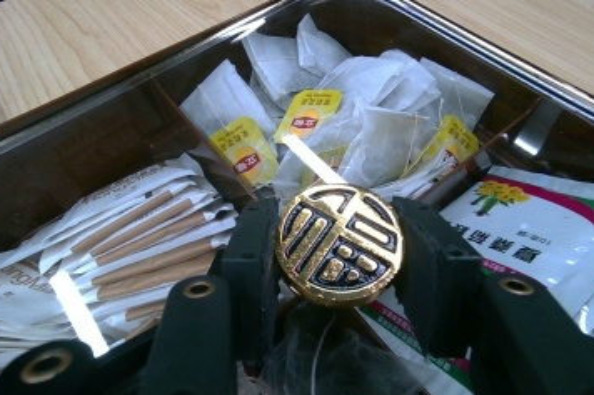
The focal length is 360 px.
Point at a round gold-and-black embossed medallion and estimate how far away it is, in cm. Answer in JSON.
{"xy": [339, 232], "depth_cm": 9.1}
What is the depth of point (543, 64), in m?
0.25
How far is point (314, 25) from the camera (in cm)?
20.5
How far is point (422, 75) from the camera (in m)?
0.17
